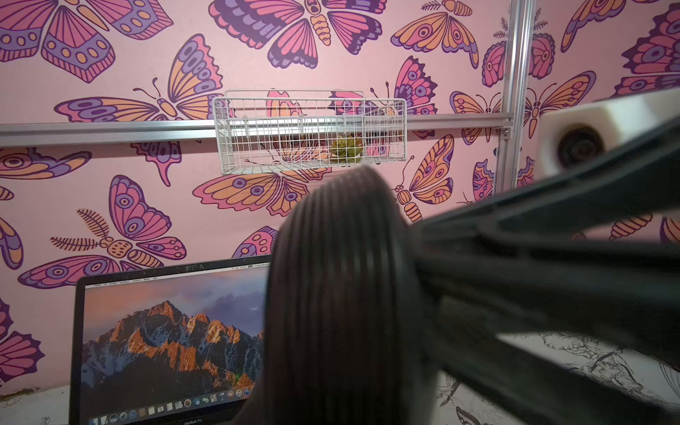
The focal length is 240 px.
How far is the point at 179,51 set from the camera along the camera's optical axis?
0.413m

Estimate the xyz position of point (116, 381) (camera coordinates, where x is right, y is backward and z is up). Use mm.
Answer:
(-287, -322, -220)

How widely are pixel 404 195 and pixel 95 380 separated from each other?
61.8 cm

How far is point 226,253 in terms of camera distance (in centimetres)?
48.6

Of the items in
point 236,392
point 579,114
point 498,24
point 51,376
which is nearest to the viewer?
point 236,392

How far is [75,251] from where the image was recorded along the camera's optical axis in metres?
0.412

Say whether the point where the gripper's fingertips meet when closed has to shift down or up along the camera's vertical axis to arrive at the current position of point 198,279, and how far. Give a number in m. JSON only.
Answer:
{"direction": "down", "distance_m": 0.049}

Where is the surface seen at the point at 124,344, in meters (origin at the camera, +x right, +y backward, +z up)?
(-0.283, -0.330, -0.177)

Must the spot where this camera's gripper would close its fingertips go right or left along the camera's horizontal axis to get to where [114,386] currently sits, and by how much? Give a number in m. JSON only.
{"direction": "left", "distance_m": 0.288}

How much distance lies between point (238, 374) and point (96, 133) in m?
0.475

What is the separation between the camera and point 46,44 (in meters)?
0.360

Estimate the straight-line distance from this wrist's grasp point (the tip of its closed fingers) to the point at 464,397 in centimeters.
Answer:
39.3

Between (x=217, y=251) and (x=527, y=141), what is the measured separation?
767 mm

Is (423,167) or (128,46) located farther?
(423,167)

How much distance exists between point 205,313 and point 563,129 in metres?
0.415

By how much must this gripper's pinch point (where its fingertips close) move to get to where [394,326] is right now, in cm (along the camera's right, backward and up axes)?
(1.3, 4.8, 2.8)

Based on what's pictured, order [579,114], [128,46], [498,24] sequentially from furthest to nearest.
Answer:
[498,24] → [128,46] → [579,114]

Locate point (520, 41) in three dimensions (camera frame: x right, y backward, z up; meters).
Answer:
(0.460, -0.570, 0.373)

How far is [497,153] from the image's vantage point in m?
0.640

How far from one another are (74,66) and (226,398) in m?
0.550

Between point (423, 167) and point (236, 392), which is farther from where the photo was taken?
point (423, 167)

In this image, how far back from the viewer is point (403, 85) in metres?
0.542

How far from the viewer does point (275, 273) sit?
0.194 feet

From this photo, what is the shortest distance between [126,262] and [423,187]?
25.42 inches

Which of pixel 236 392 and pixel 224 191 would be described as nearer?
pixel 236 392

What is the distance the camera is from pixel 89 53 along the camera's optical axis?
377 mm

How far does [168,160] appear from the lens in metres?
0.432
